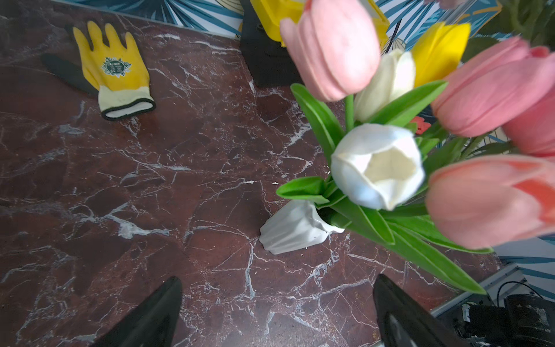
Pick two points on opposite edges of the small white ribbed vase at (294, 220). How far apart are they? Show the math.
Physical size ~ 5.4 cm
Endpoints: (286, 204), (307, 246)
Apparent size = sqrt((307 - 286)**2 + (246 - 204)**2) = 47 px
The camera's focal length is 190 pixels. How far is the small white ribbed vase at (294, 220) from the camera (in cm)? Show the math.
Distance = focal length * physical size / apparent size = 190 * 5.4 / 47 = 21.8 cm
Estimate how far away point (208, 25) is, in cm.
52.5
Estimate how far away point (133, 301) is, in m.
0.255
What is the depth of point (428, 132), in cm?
12.6
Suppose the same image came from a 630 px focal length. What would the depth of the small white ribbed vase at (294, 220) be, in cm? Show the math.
Distance = focal length * physical size / apparent size = 630 * 5.4 / 47 = 72.4 cm
